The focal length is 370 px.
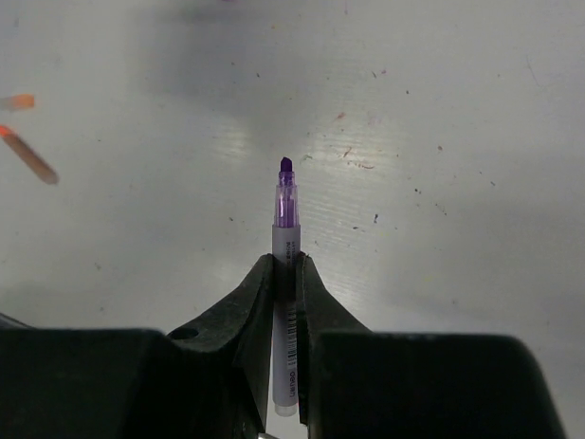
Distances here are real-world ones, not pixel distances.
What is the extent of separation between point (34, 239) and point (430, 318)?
1.273 ft

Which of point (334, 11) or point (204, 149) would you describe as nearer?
point (334, 11)

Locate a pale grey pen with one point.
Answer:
[285,230]

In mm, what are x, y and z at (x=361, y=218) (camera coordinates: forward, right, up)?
(265, 49, 1)

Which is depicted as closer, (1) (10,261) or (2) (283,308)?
(2) (283,308)

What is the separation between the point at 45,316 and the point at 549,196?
45.1 cm

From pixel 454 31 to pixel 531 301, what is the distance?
0.181m

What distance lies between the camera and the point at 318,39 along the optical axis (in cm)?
27.8

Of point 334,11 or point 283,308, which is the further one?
point 334,11

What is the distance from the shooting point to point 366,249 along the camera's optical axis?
10.37 inches

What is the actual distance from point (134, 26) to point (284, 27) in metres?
0.153

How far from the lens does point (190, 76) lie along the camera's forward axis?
0.320 m

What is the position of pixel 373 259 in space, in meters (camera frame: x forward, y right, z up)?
(0.262, 0.057, -0.028)

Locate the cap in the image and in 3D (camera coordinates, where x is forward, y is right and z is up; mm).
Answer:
(17, 101), at (398, -293, 125)

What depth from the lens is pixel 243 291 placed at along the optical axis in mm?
104

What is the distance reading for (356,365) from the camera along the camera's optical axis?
0.032 m

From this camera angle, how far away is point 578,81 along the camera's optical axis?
21.8 centimetres

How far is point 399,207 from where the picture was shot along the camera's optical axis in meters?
0.256

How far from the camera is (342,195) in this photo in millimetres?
270
